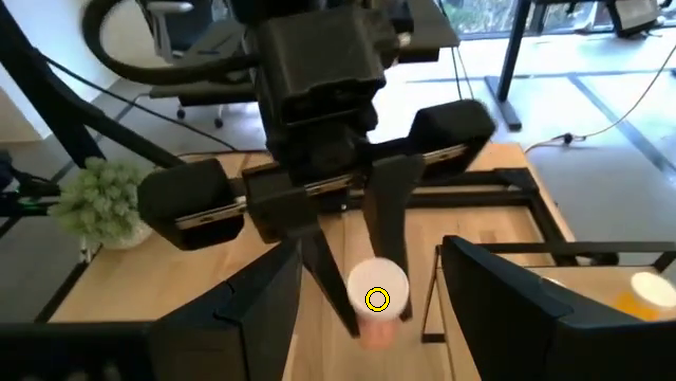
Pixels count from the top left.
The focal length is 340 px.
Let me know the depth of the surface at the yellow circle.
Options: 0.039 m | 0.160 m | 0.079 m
0.160 m
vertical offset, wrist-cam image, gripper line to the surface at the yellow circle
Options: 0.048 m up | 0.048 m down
0.048 m down
